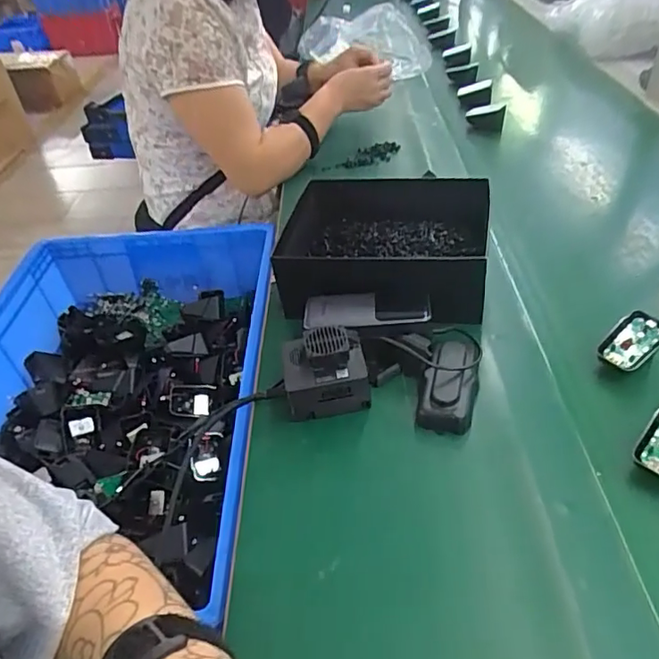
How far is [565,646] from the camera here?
0.338 meters

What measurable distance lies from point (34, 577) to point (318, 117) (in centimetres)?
97.0

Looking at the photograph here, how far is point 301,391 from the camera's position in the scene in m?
0.496

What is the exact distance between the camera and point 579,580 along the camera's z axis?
36.6 centimetres

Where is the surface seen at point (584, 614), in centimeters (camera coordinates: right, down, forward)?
(17.5, 19.6, 34.9)

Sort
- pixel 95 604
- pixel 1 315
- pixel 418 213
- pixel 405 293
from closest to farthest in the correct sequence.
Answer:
pixel 95 604
pixel 405 293
pixel 418 213
pixel 1 315

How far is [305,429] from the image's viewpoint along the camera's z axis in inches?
19.91

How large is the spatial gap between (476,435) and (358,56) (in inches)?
32.17

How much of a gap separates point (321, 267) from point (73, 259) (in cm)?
53.8

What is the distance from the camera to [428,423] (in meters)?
0.490

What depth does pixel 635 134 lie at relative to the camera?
3.654ft

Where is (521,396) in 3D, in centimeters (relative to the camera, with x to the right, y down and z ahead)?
(19.0, 6.7, 52.4)

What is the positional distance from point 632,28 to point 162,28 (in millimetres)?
1127

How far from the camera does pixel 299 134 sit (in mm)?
968

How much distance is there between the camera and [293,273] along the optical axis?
60.0 cm

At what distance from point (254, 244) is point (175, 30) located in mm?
317

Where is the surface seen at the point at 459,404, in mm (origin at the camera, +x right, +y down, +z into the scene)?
(120, 69, 489)

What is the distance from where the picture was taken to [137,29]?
84.4 cm

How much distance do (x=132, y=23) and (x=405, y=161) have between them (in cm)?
47.0

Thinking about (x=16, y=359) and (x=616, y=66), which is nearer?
(x=16, y=359)

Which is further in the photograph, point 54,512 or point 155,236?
point 155,236

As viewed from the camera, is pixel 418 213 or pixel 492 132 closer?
pixel 418 213

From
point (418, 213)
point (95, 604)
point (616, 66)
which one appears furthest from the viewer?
point (616, 66)
